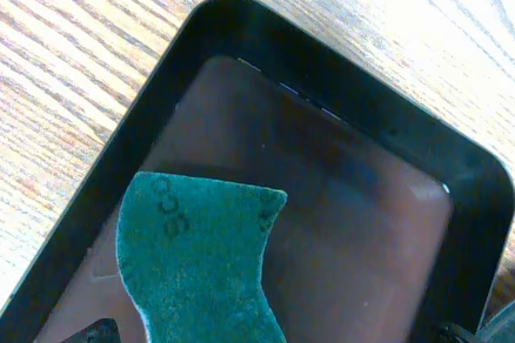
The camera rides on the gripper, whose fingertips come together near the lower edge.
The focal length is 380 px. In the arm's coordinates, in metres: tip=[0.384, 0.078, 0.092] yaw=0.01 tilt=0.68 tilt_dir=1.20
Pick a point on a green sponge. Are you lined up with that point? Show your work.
Green sponge: pixel (206, 287)
Where the gripper would land, going straight down: (224, 312)
Offset right in the picture ≈ -0.009 m
Offset up in the picture ≈ 0.010 m
Picture right, in the arm's axes = (cos(yaw), sin(yaw)) = (cos(0.01), sin(0.01)) = (1.000, 0.010)
Picture up, in the arm's axes = (-sin(yaw), cos(yaw)) = (-0.010, 1.000)
Move = offset right × picture right + offset up × picture up = -0.009 × (1.000, 0.010) + 0.010 × (-0.010, 1.000) = (-0.009, 0.010) m
Goal = tip + move = (0.384, 0.078) + (-0.009, 0.010) = (0.375, 0.088) m
Distance to move = √((-0.009)² + 0.010²) = 0.013 m
Lined up (within 0.02 m)? 0.013 < 0.02, so yes
